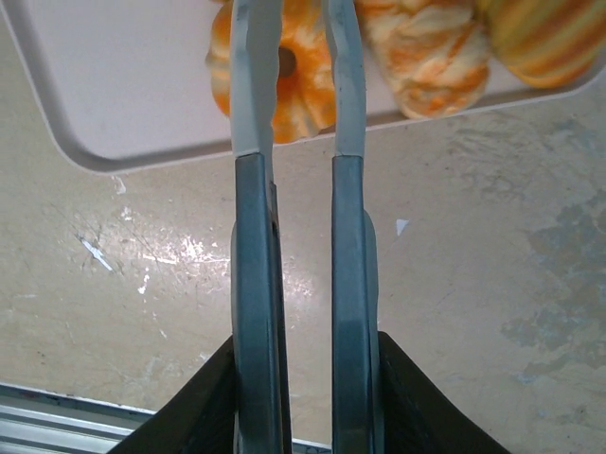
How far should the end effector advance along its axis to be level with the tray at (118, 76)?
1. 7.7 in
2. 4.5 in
1. 7.7 in
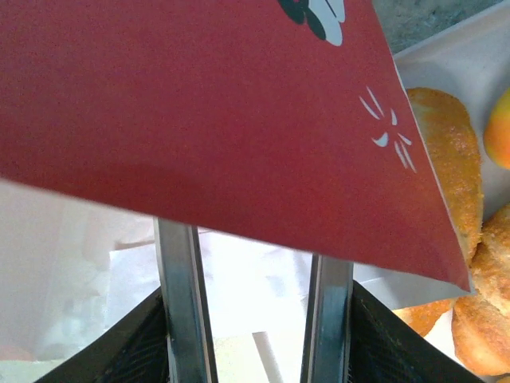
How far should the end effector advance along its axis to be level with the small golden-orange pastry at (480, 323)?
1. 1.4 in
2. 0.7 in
1. 1.4 in
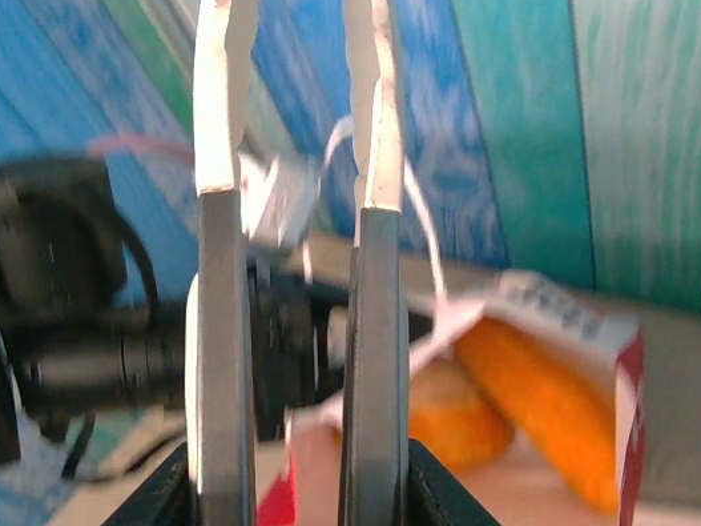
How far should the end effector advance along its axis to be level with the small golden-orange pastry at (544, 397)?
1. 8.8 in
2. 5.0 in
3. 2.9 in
1. 8.8 in
